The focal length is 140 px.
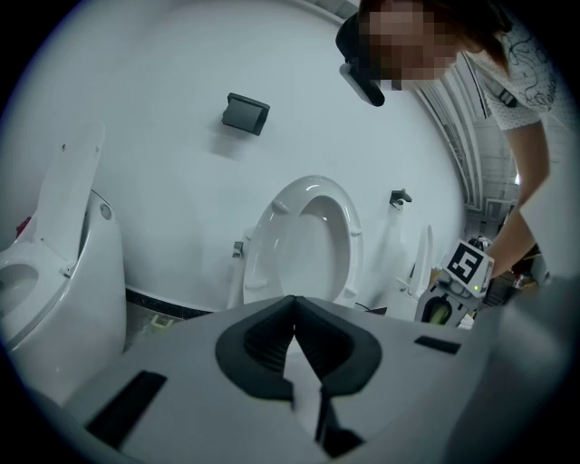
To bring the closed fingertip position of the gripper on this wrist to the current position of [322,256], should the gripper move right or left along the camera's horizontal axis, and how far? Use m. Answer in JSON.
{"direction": "right", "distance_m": 0.087}

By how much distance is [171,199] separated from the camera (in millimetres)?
469

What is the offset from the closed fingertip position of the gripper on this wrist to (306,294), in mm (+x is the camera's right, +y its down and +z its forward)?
(38, 134, 275)

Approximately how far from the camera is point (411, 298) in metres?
0.71

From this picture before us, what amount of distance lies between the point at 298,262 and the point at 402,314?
1030 mm

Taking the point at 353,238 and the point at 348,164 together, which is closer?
the point at 353,238

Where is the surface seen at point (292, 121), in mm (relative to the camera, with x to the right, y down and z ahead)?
(4, -529, 555)

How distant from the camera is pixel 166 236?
19.15 inches

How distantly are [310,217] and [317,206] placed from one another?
0.133ft

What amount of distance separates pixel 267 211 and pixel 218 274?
0.47m

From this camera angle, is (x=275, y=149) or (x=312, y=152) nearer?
(x=275, y=149)

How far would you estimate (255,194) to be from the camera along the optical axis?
578 millimetres

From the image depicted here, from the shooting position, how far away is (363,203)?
2.590 feet

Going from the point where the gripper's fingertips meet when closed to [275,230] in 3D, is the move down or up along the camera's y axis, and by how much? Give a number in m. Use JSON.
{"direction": "up", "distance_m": 0.055}

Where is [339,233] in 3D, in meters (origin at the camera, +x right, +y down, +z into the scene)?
(0.147, 0.006, 0.406)

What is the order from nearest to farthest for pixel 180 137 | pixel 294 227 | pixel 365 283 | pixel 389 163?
1. pixel 294 227
2. pixel 180 137
3. pixel 389 163
4. pixel 365 283

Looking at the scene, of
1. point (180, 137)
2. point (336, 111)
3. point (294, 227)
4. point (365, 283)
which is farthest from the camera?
point (365, 283)

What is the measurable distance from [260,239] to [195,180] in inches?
17.75

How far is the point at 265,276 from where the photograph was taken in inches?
11.64

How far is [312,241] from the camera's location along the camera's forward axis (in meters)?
0.40

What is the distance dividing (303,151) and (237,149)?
0.30 m

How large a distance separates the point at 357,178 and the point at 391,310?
1.02 meters

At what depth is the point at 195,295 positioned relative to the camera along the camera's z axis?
1.864 ft

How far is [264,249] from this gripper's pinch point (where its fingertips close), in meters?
0.20

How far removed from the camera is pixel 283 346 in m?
0.08

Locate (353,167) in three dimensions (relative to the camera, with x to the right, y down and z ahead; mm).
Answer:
(363, -374, 712)
